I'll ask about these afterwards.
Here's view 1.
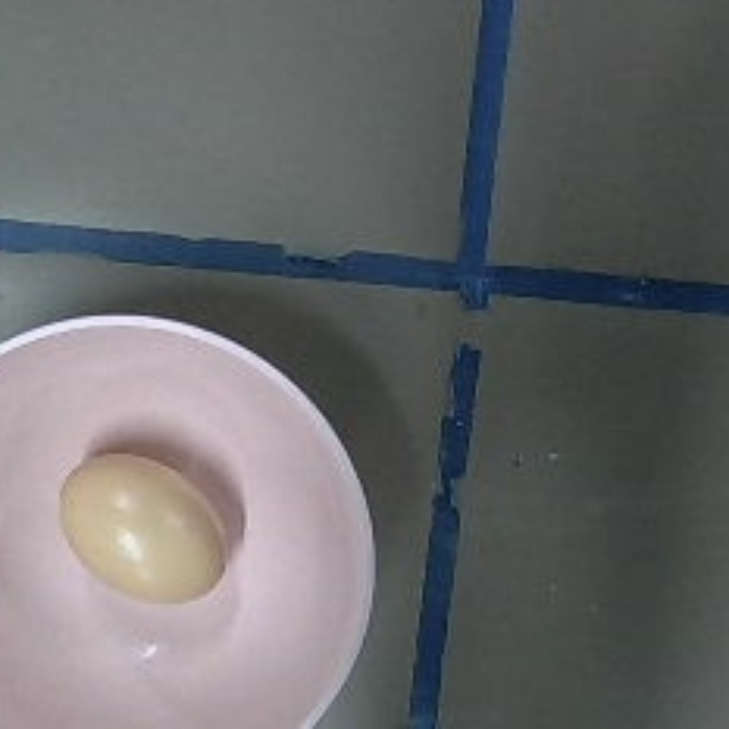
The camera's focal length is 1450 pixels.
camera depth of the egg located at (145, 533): 45.7 centimetres
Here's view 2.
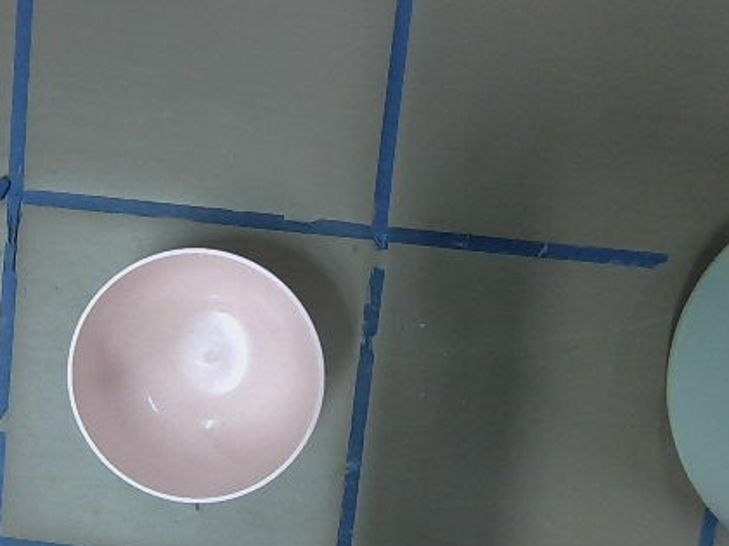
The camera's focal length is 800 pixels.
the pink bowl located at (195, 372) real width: 14.8 centimetres
